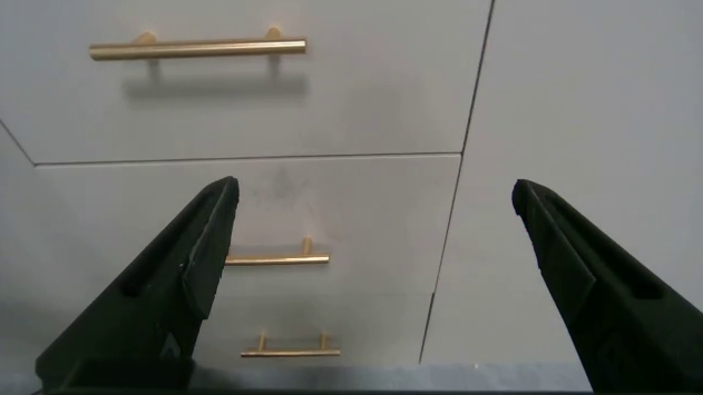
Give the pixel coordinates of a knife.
Knife not found.

Where in the image do you see any drawer fronts, and how far from the camera (in cm)?
(330, 120), 33 centimetres

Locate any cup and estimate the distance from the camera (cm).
Not in frame.

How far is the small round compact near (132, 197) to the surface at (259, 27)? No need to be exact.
Not in this picture.

